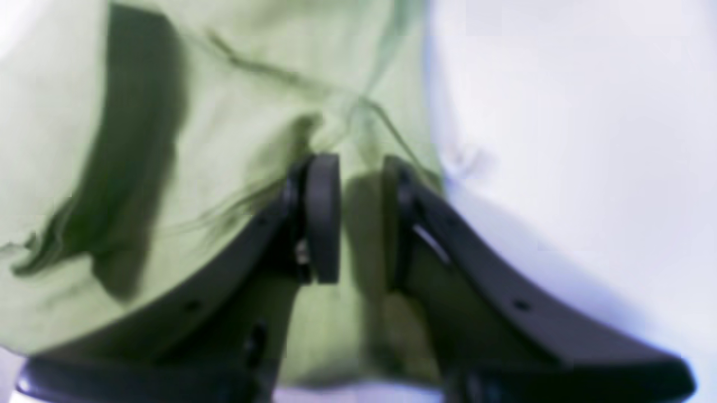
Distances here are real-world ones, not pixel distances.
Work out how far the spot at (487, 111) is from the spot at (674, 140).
around 5.7 centimeters

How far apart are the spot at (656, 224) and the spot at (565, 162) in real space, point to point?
around 3.2 centimeters

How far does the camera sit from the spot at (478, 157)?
around 11.6 centimeters

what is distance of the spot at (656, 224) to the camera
around 9.5 centimeters

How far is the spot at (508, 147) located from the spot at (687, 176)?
around 5.1 centimeters

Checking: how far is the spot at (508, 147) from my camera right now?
around 11.3 centimeters

